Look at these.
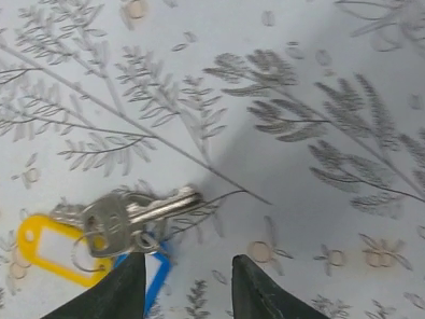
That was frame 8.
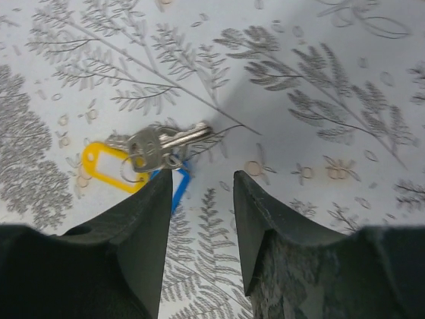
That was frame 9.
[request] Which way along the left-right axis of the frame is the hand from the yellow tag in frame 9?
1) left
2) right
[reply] 2
